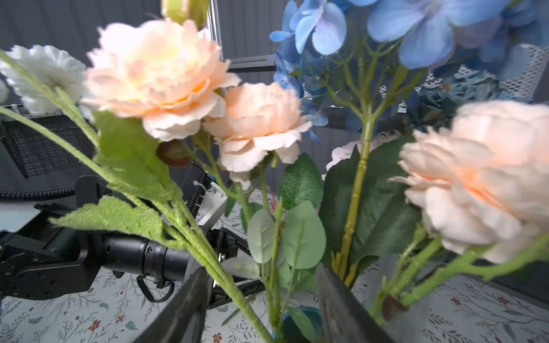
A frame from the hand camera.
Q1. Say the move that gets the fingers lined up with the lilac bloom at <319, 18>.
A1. Right 3.1 centimeters / up 11.2 centimeters

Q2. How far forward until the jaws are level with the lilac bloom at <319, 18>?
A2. Around 8.0 centimeters

